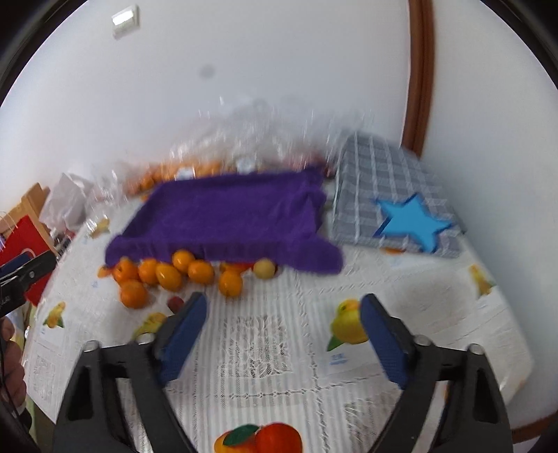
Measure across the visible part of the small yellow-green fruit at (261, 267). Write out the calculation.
Real size ≈ 2.9 cm
Opposite edges: (254, 264), (274, 274)
Size in pixels = √((274 - 254)² + (274 - 264)²) = 22 px
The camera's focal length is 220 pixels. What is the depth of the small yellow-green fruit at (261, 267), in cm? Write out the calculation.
Distance = focal length · real size / size in pixels = 220 · 2.9 / 22 = 29.0 cm
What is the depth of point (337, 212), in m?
0.342
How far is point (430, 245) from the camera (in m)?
0.275
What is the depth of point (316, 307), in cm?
24.1
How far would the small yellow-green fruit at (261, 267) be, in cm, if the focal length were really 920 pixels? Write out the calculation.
Distance = focal length · real size / size in pixels = 920 · 2.9 / 22 = 121.3 cm
